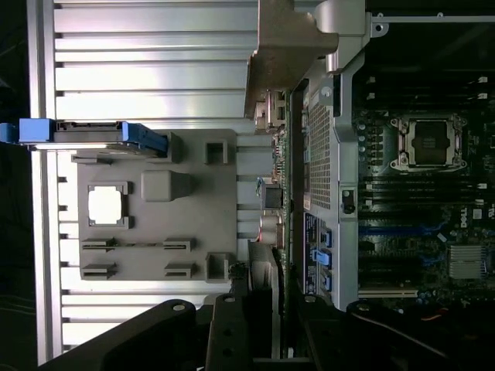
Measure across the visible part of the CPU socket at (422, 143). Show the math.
Real size ~ 8.4 cm
Endpoints: (398, 143), (461, 143)
Size in the image = 461 - 398 = 63 px
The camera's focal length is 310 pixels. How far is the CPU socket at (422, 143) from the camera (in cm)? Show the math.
Depth = focal length * real size / size in the image = 310 * 8.4 / 63 = 41.3 cm
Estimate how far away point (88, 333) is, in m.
0.433
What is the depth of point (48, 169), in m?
0.423
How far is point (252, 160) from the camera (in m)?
0.420
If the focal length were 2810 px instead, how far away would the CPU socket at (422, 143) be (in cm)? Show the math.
Depth = focal length * real size / size in the image = 2810 * 8.4 / 63 = 374.7 cm
